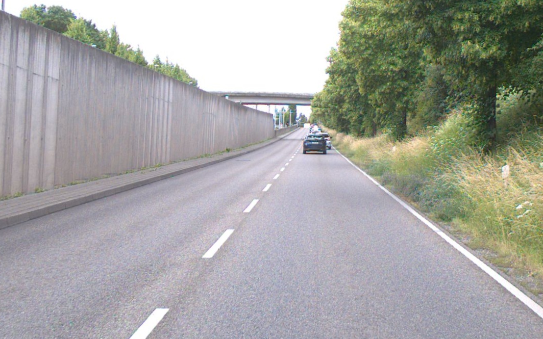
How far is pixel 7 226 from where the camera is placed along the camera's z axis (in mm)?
13124

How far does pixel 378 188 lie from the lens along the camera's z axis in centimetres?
2408

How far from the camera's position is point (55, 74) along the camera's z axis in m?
18.4

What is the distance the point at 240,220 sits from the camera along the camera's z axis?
14.8 m

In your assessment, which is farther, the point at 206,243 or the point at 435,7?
the point at 435,7

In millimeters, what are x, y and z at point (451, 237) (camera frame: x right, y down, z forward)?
(2792, 1005, 12635)

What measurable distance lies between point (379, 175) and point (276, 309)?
23.9m

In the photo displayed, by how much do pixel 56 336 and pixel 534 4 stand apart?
13568 millimetres

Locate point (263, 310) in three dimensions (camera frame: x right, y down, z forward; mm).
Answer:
(-65, 1179, 7335)

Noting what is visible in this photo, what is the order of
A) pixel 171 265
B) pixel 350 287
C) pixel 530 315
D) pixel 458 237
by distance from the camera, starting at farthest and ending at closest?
pixel 458 237, pixel 171 265, pixel 350 287, pixel 530 315

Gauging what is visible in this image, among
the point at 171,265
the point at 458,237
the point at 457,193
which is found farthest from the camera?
the point at 457,193

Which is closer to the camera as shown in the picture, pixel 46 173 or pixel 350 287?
pixel 350 287

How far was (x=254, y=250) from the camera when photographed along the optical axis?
1098 cm

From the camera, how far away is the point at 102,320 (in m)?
6.96

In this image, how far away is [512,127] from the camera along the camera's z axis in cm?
2179

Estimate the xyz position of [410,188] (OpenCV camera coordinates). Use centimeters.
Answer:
(346, 46, 2035)

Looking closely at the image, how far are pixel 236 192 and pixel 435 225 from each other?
27.6ft

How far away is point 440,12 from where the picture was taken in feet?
60.8

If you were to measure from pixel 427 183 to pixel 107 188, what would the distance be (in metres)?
7.76

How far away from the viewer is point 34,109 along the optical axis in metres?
17.2

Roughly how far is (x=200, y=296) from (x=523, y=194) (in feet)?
17.2

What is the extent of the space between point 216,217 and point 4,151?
4132 millimetres

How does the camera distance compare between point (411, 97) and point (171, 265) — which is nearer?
point (171, 265)
